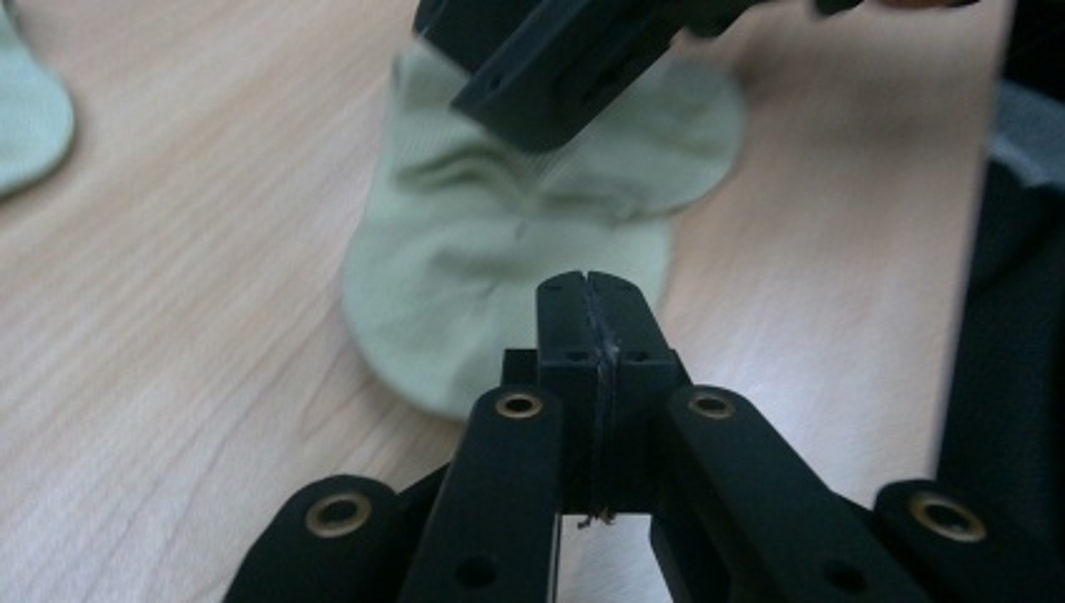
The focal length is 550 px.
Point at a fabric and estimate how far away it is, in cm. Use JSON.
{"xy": [491, 219], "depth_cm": 13.0}
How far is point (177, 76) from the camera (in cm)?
15.7
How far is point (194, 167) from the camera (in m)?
0.142
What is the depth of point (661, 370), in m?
0.074
